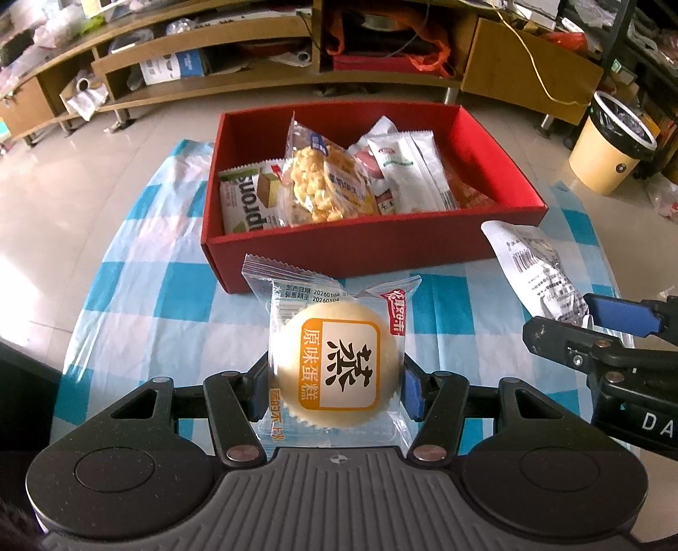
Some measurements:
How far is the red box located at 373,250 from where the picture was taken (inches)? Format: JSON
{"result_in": 9.1}
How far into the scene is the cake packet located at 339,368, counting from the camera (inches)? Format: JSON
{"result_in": 4.5}
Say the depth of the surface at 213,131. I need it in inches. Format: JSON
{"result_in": 30.3}
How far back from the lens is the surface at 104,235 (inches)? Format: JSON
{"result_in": 23.9}
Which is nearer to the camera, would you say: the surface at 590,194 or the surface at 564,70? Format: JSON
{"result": "surface at 564,70"}
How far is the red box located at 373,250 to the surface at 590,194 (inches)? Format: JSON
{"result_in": 36.6}
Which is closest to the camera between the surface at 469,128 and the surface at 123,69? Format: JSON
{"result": "surface at 469,128"}
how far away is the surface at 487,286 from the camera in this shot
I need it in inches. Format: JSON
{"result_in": 10.3}
